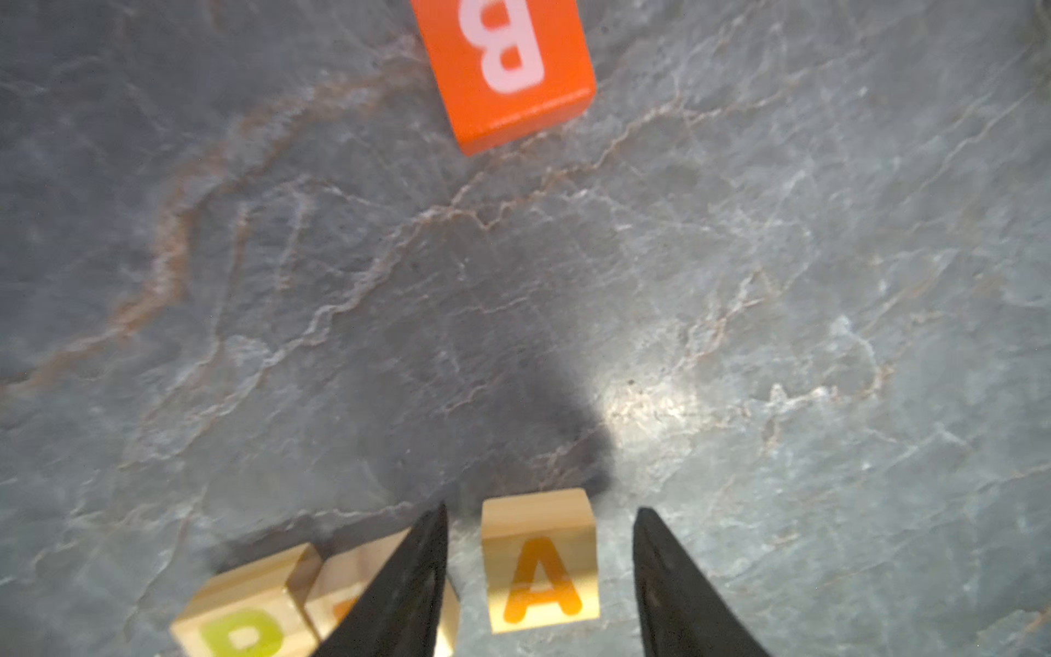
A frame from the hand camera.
open gripper how much for the block at pixel <538, 530>? I need it in inches.
Answer: 1.1 in.
Depth of the block at pixel <538, 530> from the viewer? I need it in inches.
Answer: 3.7 in.
